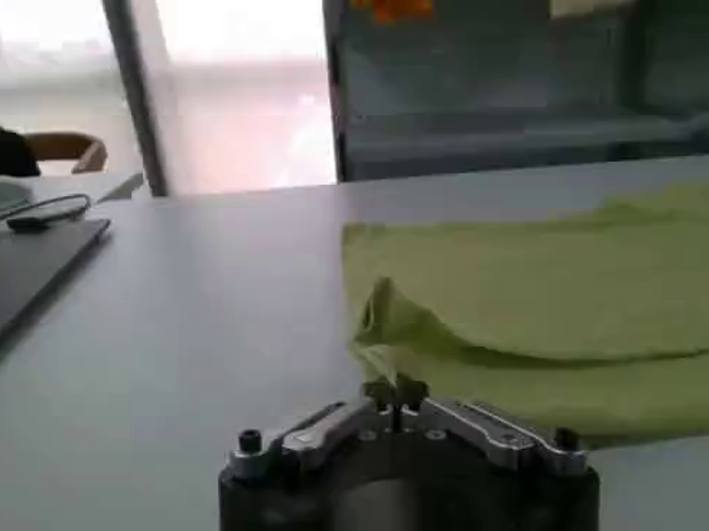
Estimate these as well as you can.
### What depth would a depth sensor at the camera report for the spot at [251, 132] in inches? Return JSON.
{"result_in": 68.3}

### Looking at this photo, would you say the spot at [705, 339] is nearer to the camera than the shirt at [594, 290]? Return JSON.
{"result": true}

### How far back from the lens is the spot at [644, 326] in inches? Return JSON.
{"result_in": 11.9}

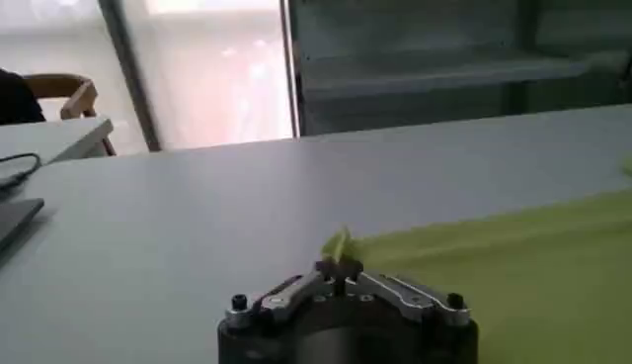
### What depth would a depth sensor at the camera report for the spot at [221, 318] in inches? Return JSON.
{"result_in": 7.7}

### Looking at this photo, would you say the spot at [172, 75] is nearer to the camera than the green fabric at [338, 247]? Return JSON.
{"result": false}

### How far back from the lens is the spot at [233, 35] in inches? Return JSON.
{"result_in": 54.3}

